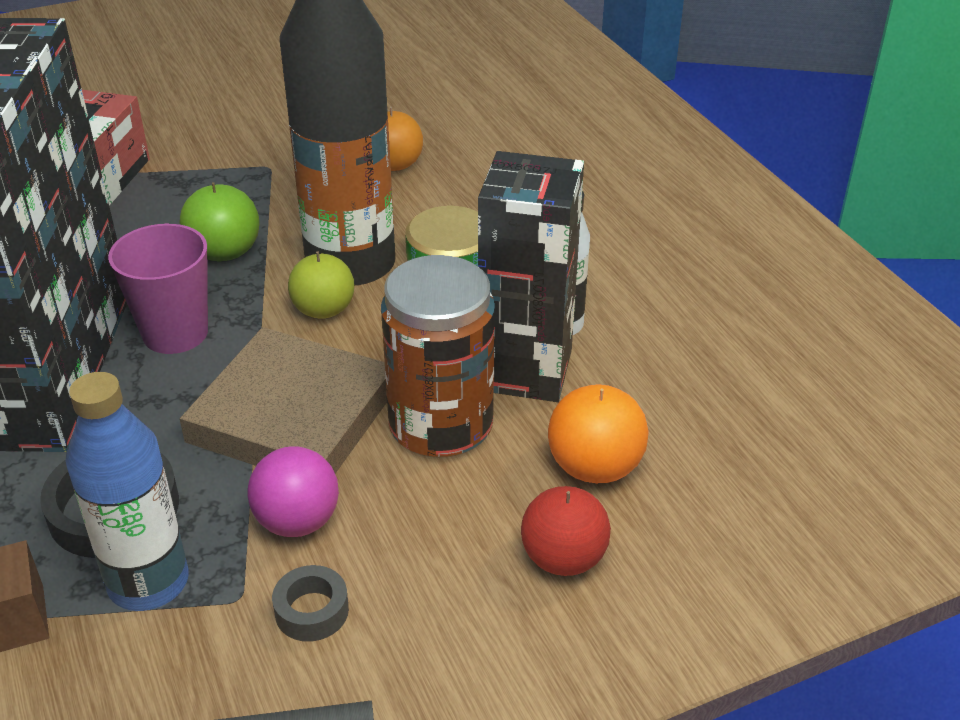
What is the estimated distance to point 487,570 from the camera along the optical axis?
0.87m

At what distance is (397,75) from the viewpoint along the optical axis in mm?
1456

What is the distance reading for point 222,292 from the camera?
1.12 meters

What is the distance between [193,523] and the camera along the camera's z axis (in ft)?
2.96

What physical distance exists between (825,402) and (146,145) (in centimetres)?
76.1

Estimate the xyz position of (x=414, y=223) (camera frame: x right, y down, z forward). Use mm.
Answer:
(-63, -132, 1149)

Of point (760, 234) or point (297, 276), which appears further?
point (760, 234)

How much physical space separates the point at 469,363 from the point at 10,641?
0.37 metres

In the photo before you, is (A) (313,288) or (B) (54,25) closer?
(B) (54,25)

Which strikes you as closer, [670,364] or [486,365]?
[486,365]

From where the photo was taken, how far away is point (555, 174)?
3.001ft

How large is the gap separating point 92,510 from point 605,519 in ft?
1.14

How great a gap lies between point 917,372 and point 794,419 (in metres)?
0.13

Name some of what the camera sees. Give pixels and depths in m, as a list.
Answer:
- jar (439,354): 0.881 m
- bottle (124,497): 0.768 m

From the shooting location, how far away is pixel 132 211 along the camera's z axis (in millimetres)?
1226

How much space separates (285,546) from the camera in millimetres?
886

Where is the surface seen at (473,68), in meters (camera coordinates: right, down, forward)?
(-0.008, -0.359, 1.470)

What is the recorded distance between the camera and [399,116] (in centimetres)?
125.9
